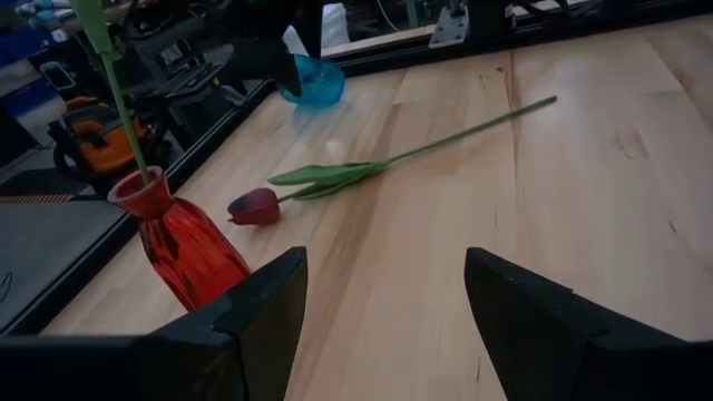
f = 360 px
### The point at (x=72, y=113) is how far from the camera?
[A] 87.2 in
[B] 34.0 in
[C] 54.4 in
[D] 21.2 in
[A]

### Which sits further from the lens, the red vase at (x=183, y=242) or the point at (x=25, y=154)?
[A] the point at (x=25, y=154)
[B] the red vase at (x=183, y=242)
[A]

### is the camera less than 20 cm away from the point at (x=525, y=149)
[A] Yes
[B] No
[B]

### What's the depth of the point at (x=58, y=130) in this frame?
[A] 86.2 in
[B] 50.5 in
[A]

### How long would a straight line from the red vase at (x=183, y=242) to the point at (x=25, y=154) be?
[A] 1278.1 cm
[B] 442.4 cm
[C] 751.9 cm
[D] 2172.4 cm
[B]

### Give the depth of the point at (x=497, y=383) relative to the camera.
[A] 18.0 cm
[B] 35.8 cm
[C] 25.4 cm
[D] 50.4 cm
[A]

